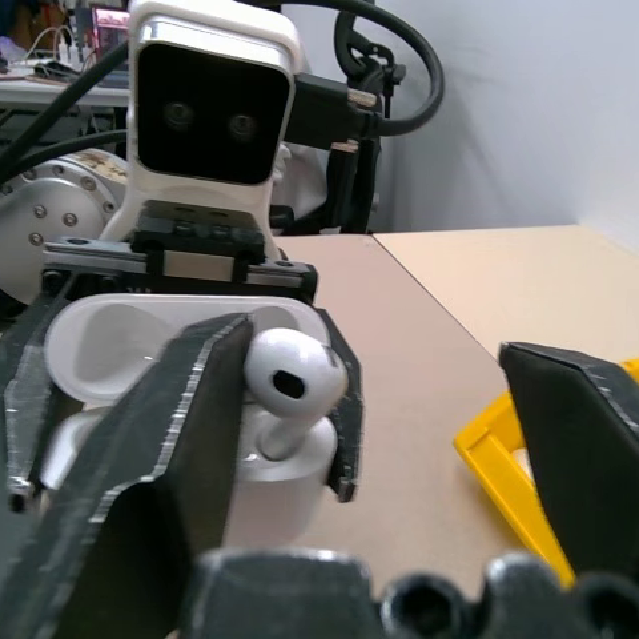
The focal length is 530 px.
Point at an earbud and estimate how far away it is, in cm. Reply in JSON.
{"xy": [296, 376], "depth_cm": 9.1}
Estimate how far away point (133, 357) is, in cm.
10.7
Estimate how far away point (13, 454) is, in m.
0.094
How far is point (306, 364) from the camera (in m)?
0.092
